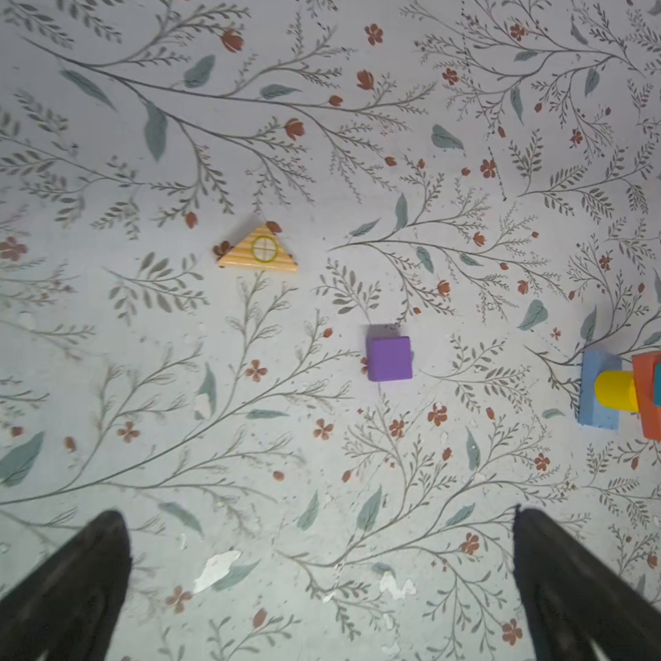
With 12 centimetres more along my pointing direction, would I still be short of the tan triangle @ (x=259, y=251)? (yes/no)
Answer: Yes.
My fingers vs the tan triangle @ (x=259, y=251): how far apart, left to right in centimeters?
Answer: left by 4.3
